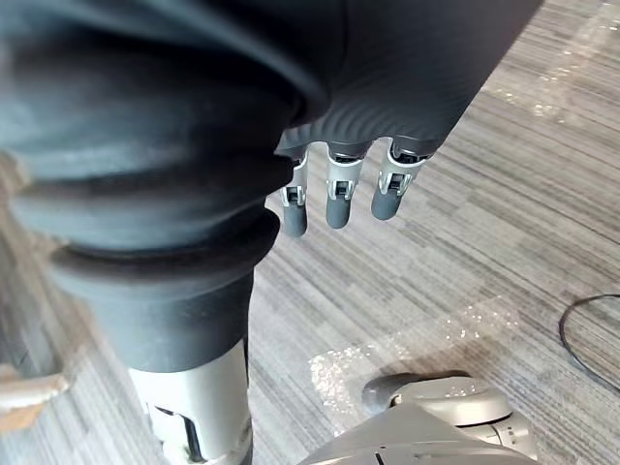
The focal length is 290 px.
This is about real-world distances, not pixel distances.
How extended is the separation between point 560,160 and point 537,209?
0.099m

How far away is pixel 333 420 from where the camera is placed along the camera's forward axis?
555mm

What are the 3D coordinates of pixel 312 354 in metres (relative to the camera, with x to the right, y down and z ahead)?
(0.018, 0.221, 0.593)

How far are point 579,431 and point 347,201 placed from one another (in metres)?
0.559

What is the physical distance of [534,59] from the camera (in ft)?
1.826

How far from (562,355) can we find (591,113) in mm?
423

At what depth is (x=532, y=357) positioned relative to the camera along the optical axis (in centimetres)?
47.0

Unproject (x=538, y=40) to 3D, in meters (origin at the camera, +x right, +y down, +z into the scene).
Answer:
(0.459, -0.402, 0.561)

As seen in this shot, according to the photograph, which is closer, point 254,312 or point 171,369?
point 171,369

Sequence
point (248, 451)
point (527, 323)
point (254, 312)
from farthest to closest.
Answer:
point (254, 312)
point (527, 323)
point (248, 451)

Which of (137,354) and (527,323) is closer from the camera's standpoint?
(137,354)

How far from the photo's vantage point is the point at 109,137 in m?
0.043

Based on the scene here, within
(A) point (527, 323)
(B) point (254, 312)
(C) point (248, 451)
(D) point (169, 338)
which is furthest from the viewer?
(B) point (254, 312)

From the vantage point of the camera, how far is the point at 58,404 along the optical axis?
2.647 feet

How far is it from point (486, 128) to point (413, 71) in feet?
2.036

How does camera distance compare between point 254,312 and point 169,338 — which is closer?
point 169,338

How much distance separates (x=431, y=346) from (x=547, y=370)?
171mm

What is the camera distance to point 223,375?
0.237 feet

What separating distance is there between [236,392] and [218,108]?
0.231ft

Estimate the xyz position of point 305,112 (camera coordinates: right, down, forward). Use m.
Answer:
(0.001, -0.030, 0.067)

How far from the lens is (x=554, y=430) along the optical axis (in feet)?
1.449

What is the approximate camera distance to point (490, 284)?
0.509 meters

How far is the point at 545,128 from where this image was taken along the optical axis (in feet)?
1.733
